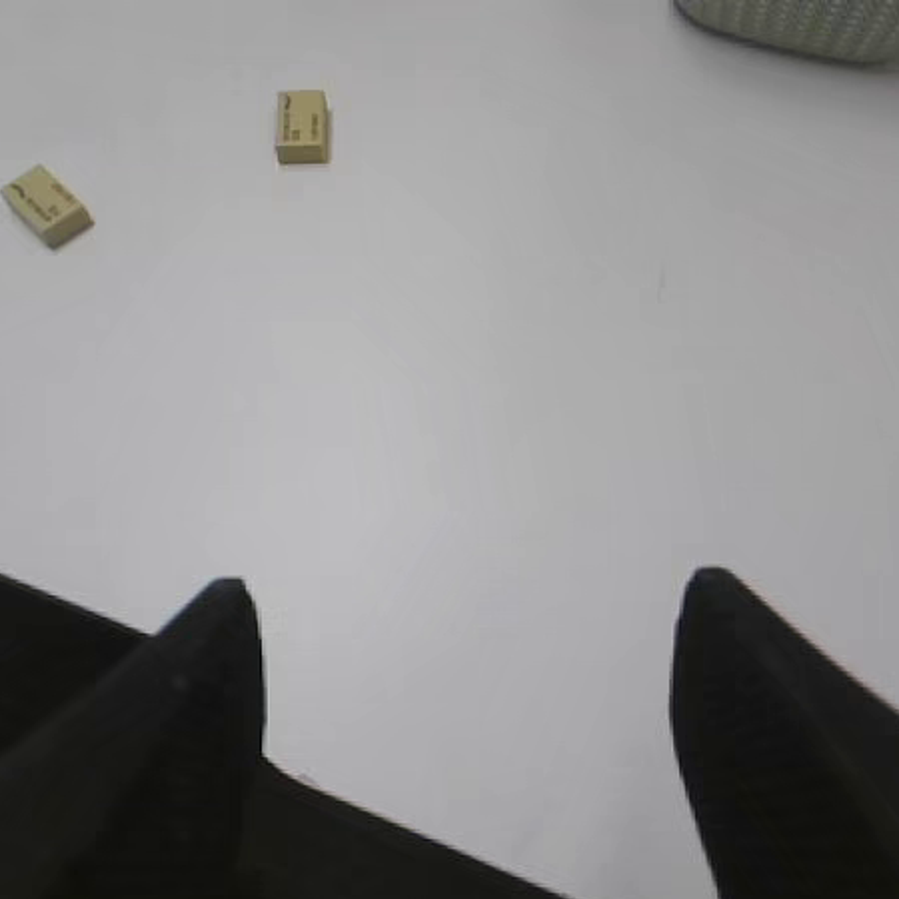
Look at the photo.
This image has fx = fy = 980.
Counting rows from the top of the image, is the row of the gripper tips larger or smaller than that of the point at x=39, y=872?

Smaller.

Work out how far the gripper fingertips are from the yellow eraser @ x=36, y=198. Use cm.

36.2 cm.

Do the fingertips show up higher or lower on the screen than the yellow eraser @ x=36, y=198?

Lower.

